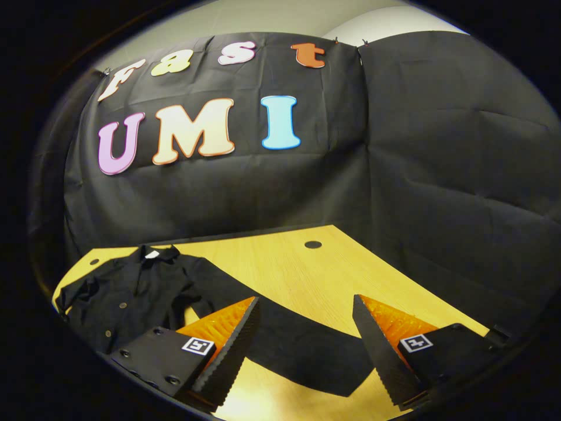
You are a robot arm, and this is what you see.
Pick the nearer of pixel <305, 205> and pixel <270, 126>. Format: JSON
=> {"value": "pixel <270, 126>"}
Pick the nearer of pixel <399, 296> and pixel <228, 220>. Format: JSON
=> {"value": "pixel <399, 296>"}
Pick the nearer of pixel <231, 135> and pixel <329, 186>. Format: JSON
=> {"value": "pixel <231, 135>"}
How far into the scene is pixel <404, 123>, counting from the camera, in millimeters? Format: JSON
=> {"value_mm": 633}
